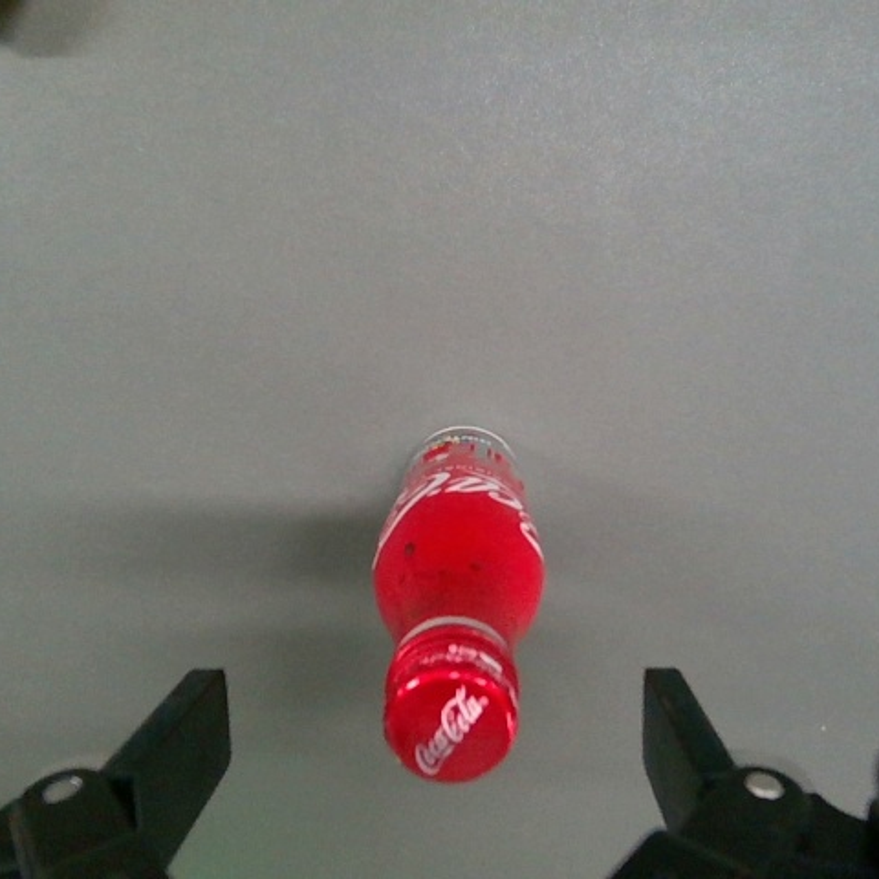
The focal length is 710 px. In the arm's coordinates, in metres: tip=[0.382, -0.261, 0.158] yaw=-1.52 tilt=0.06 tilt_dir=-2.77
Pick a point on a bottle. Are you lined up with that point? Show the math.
Bottle: pixel (460, 559)
Where the gripper would land: (427, 682)
Gap right in the image ≈ 0.007 m
Gap up in the image ≈ 0.021 m
Image right, in the arm's axes = (cos(yaw), sin(yaw)) = (cos(-1.52), sin(-1.52)) = (0.051, -0.999)
Image up, in the arm's axes = (-sin(yaw), cos(yaw)) = (0.999, 0.051)
Move = gap right · image right + gap up · image up = 0.007 · (0.051, -0.999) + 0.021 · (0.999, 0.051) = (0.021, -0.006) m
Goal = tip + move = (0.382, -0.261) + (0.021, -0.006) = (0.403, -0.267) m
Distance to move = √(0.021² + (-0.006)²) = 0.022 m
Lined up (within 0.02 m)? 0.022 ≥ 0.02, so no
